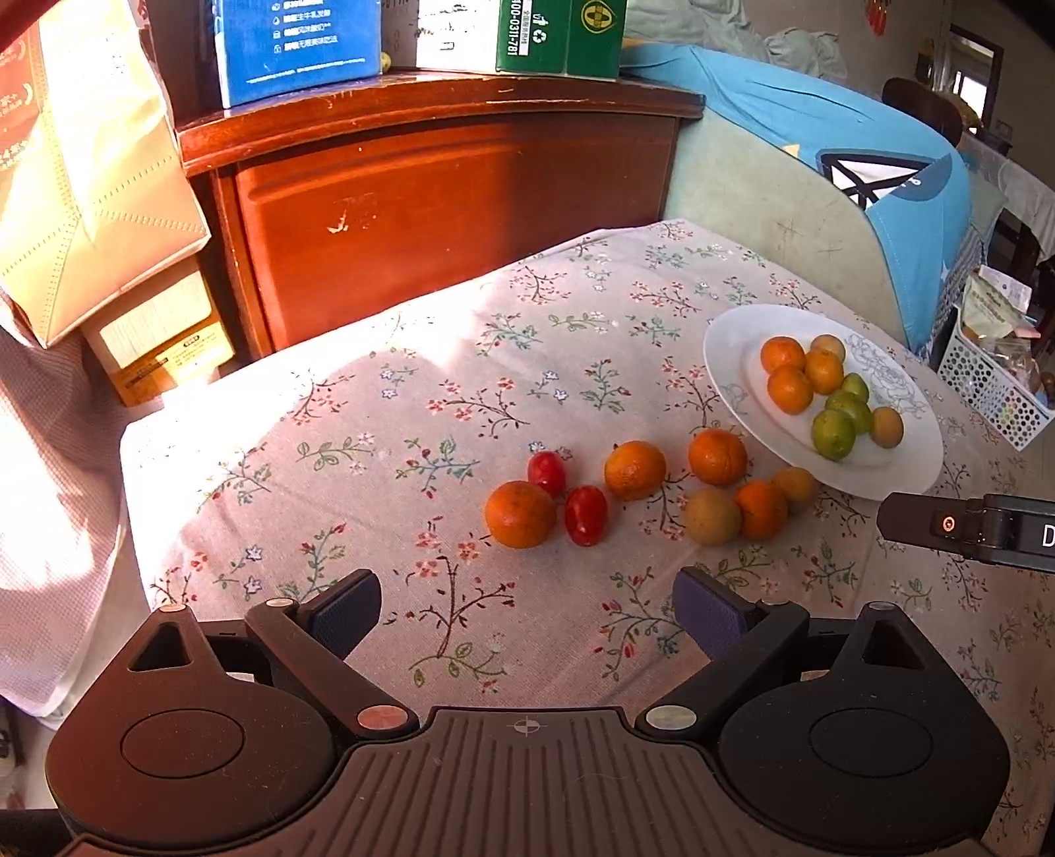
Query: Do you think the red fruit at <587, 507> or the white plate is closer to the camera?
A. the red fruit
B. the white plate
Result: A. the red fruit
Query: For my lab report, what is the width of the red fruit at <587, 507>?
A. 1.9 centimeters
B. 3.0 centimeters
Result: A. 1.9 centimeters
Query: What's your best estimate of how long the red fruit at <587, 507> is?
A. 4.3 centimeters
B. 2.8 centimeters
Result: B. 2.8 centimeters
